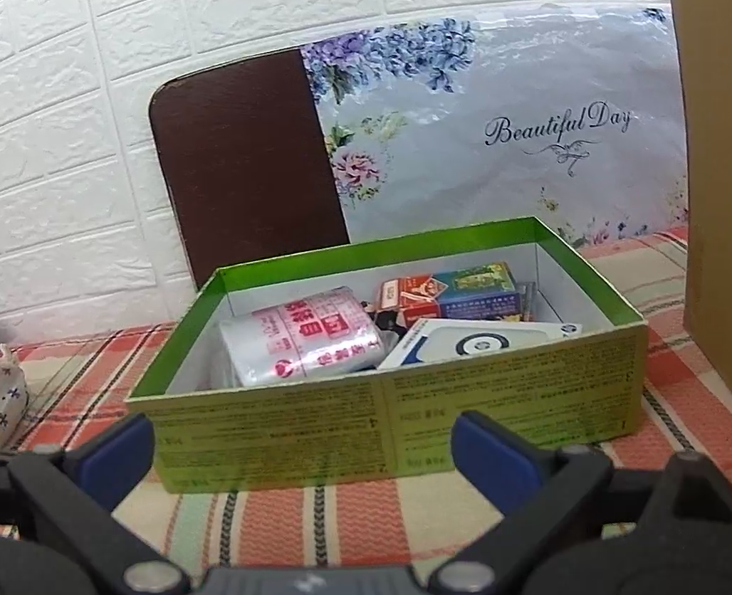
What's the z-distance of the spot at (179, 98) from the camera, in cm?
About 48.2 centimeters.
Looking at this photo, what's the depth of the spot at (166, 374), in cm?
About 31.1 centimeters.
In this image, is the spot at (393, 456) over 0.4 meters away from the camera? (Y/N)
N.
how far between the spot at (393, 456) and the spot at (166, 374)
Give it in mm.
About 149 millimeters.
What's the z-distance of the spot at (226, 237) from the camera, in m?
About 0.531 meters.
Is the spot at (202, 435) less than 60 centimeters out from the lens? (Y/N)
Y.
